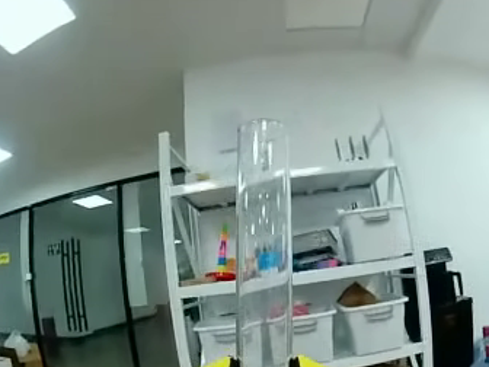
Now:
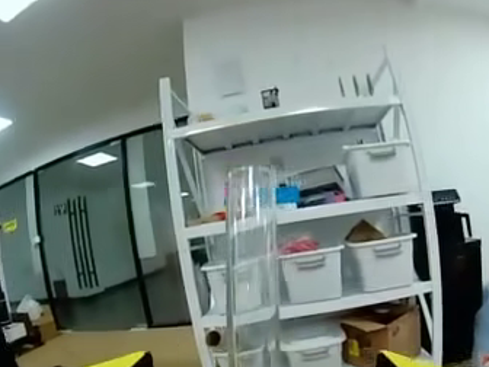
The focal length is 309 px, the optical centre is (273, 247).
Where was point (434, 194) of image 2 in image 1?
[426, 254]
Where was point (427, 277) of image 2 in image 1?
[418, 338]
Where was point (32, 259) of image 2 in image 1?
[23, 295]
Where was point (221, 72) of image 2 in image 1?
[220, 127]
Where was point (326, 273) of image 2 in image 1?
[318, 337]
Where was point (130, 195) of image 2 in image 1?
[123, 240]
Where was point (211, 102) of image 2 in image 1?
[209, 158]
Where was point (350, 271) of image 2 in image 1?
[341, 334]
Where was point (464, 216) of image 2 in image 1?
[456, 274]
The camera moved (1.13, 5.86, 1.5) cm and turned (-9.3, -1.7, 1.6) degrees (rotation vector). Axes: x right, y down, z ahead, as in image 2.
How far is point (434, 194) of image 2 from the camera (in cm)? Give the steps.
In image 1: (426, 254)
Lens distortion: too large to triangulate
Depth ≈ 164.1 cm
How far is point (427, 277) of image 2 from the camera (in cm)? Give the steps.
In image 1: (418, 338)
Lens distortion: too large to triangulate
Depth ≈ 135.8 cm
